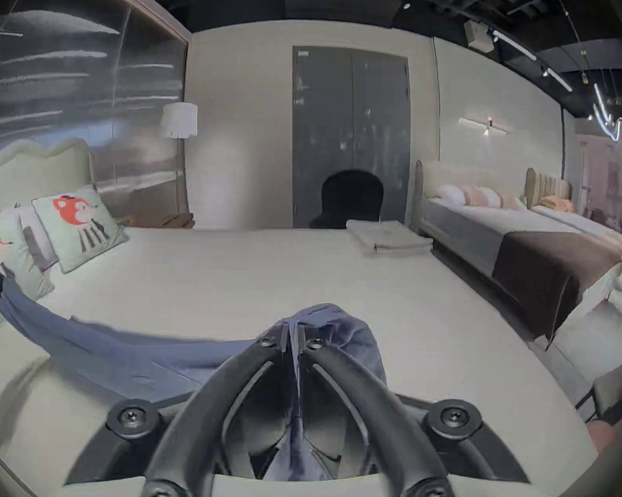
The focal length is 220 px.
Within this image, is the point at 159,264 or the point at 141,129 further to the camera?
the point at 141,129

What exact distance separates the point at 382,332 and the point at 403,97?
2.816 metres

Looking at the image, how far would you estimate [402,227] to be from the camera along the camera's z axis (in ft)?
3.394

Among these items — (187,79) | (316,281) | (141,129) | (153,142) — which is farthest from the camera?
(187,79)

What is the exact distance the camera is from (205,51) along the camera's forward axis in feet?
6.025

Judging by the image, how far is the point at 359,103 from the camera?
2205 millimetres

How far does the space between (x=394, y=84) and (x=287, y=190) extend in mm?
1899

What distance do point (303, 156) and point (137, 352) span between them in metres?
2.488

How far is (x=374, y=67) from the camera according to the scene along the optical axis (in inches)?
79.43

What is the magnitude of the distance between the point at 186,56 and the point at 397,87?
273.2 cm

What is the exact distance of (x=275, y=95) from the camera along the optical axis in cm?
213.4

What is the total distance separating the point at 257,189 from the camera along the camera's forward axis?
2.545 meters

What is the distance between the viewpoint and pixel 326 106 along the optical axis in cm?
221.3

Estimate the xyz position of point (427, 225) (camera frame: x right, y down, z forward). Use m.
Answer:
(1.365, -0.251, 2.387)

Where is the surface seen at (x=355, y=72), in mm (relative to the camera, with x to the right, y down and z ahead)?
(551, -2047, 2049)

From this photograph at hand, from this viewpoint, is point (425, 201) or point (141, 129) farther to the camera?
point (425, 201)

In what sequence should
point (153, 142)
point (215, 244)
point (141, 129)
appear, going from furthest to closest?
1. point (153, 142)
2. point (141, 129)
3. point (215, 244)

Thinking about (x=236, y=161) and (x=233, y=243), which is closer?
(x=233, y=243)

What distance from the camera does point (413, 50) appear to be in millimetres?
1893

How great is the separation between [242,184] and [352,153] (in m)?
1.360

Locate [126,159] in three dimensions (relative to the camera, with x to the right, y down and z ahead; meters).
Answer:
(-1.587, -0.739, 1.371)

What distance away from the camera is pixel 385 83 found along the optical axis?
6.879 ft

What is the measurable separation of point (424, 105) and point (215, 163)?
2731 mm
